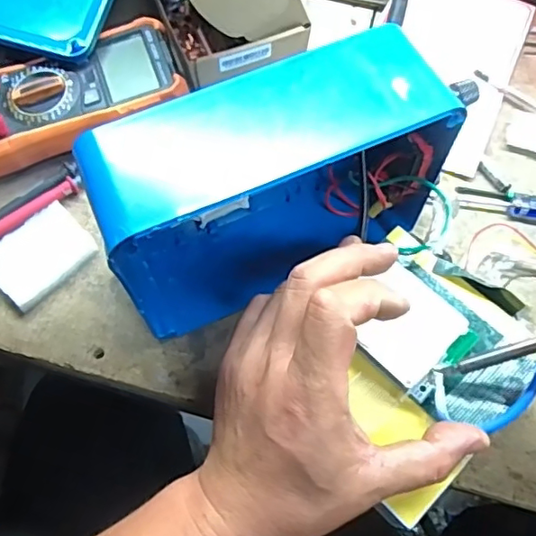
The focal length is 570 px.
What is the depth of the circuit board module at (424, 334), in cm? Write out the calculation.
Edge pixels: (377, 277), (462, 357)
True size ≈ 6.6 cm
Apparent size = √((462 - 377)² + (357 - 277)²) = 117 px
Distance from the camera = focal length · true size / apparent size = 570 · 6.6 / 117 = 32.2 cm
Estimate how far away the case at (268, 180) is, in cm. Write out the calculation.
Edge pixels: (103, 245), (466, 109)
True size ≈ 24.2 cm
Apparent size = √((466 - 103)² + (245 - 109)²) = 388 px
Distance from the camera = focal length · true size / apparent size = 570 · 24.2 / 388 = 35.6 cm
